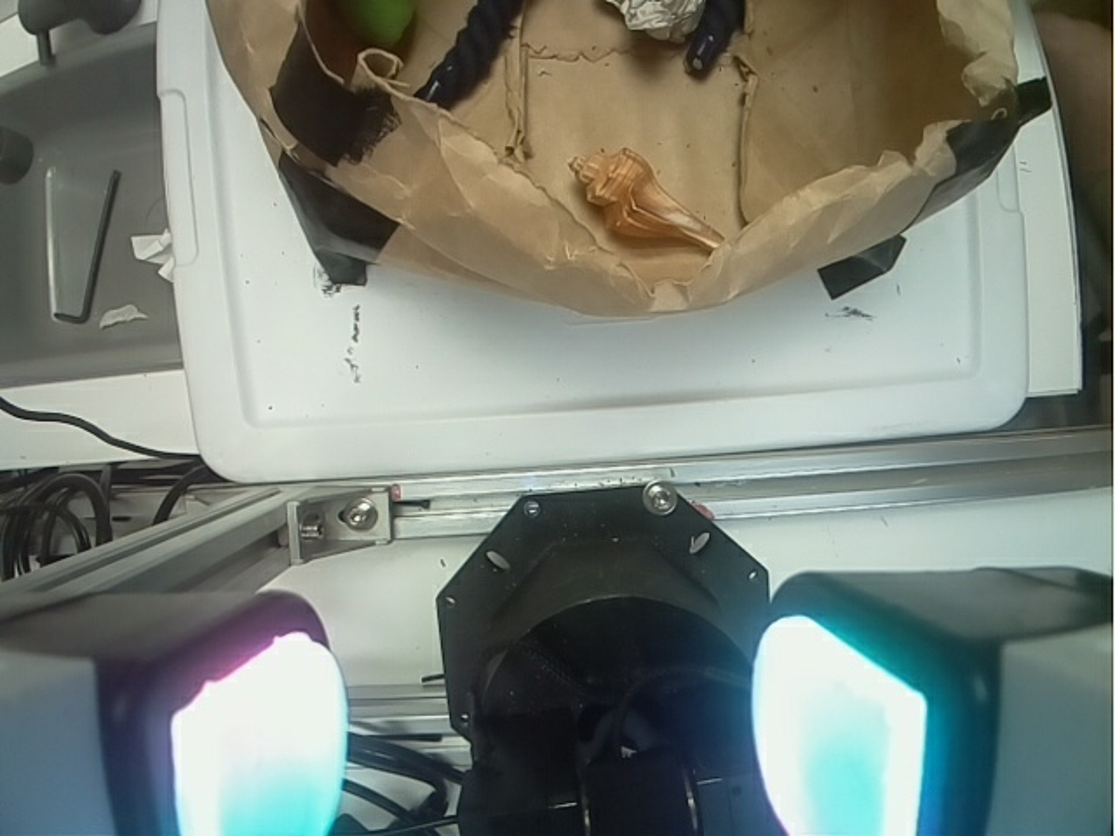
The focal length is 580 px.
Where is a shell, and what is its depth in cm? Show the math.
Pixel: (641, 197)
Edges: (616, 233), (661, 188)
Apparent size = √((661 - 616)² + (233 - 188)²) = 64 px
Physical size ≈ 2.8 cm
Depth = focal length · physical size / apparent size = 580 · 2.8 / 64 = 25.4 cm
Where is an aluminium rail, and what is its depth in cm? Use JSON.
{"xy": [462, 521], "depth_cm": 28.9}
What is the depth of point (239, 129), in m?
0.270
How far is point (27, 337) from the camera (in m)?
0.302
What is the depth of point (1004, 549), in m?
0.278
